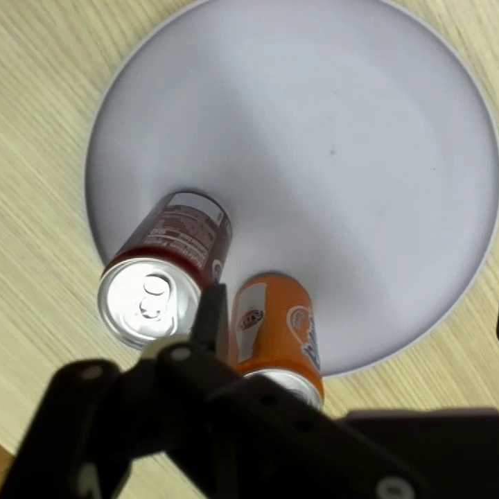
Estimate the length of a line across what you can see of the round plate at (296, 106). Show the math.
Real size ~ 25.7 cm
Opposite edges: (123, 67), (484, 255)
Size in the image = sqrt((484 - 123)**2 + (255 - 67)**2) = 407 px
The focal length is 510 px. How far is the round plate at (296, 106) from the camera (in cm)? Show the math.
Distance from the camera = focal length * real size / size in the image = 510 * 25.7 / 407 = 32.2 cm
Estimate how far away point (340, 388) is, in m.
0.396
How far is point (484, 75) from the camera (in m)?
0.306
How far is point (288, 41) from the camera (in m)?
0.296
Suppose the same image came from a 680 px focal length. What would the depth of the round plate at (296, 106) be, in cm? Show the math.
Distance from the camera = focal length * real size / size in the image = 680 * 25.7 / 407 = 42.9 cm
